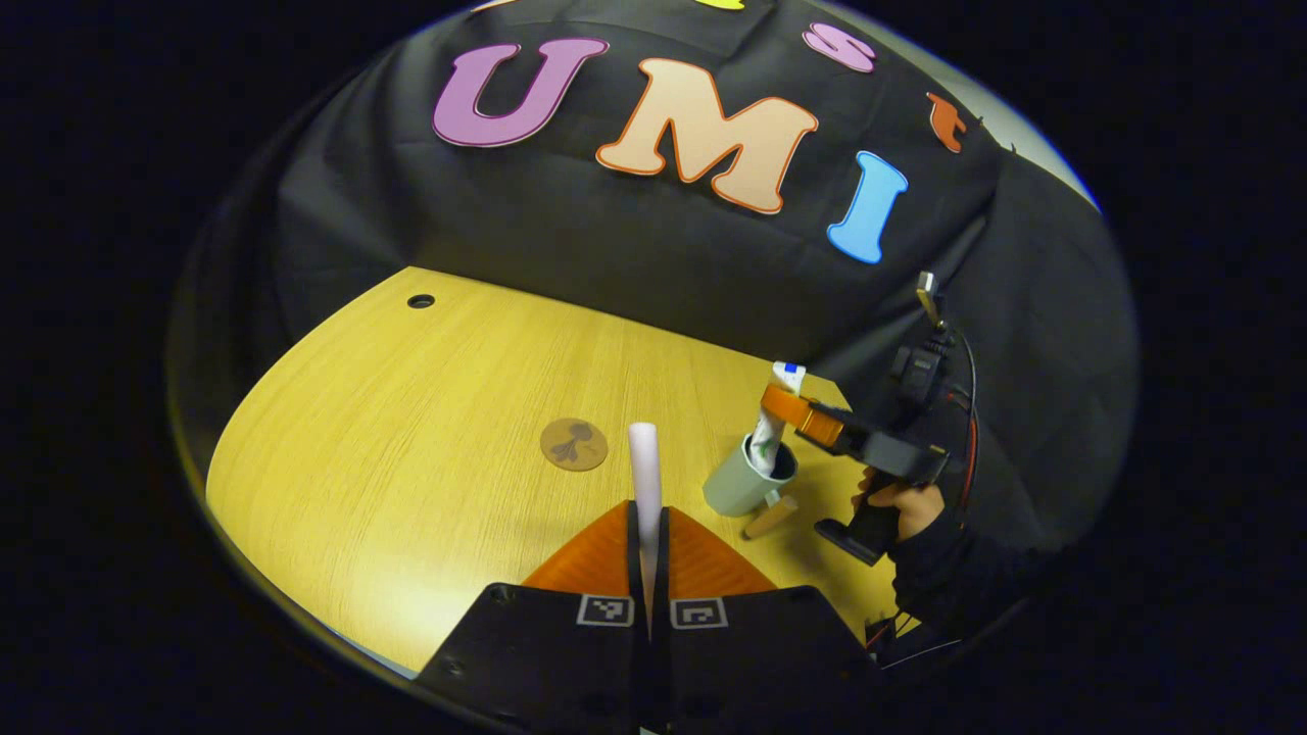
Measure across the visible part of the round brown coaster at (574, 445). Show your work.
Actual size ~ 8.3 cm
Edge pixels: (539, 441), (608, 448)
Apparent size = sqrt((608 - 539)**2 + (448 - 441)**2) = 69 px
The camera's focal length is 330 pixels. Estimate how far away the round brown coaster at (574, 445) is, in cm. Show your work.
Distance from the camera = focal length * actual size / apparent size = 330 * 8.3 / 69 = 39.7 cm
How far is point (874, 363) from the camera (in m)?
0.72
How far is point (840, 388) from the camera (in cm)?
78.4
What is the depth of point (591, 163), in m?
0.45
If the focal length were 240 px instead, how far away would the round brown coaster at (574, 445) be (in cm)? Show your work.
Distance from the camera = focal length * actual size / apparent size = 240 * 8.3 / 69 = 28.9 cm
